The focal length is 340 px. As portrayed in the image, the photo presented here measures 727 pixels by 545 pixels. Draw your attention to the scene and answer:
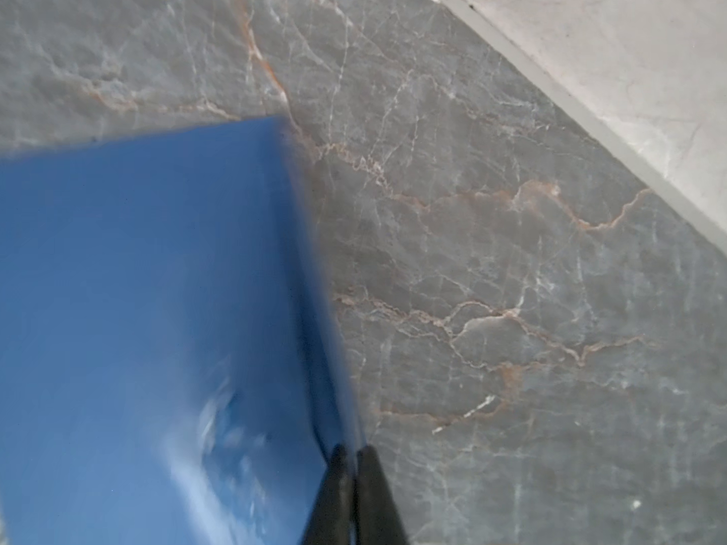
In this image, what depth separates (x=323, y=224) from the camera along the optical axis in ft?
0.448

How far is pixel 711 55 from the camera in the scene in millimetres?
167

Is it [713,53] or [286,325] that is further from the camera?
[713,53]

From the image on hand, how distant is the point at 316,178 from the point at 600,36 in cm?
16.7

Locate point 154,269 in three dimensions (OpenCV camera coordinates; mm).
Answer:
(-70, -1, 112)

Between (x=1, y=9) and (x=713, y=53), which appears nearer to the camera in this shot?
(x=1, y=9)

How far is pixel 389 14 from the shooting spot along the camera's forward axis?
0.153m

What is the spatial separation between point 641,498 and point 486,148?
0.642ft

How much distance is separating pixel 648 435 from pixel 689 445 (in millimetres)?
36

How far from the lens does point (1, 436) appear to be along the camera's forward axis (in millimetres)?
98

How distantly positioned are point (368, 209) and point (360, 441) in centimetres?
8.8

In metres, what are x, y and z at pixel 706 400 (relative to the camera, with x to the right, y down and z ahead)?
(0.210, 0.073, 0.215)

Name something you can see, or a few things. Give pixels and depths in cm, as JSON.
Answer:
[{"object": "envelope", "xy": [128, 304], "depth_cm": 10.9}]

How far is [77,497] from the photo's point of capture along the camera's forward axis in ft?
0.337

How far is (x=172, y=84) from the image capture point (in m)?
0.120

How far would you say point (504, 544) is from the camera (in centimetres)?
15.7

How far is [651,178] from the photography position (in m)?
0.211

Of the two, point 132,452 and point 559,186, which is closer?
point 132,452
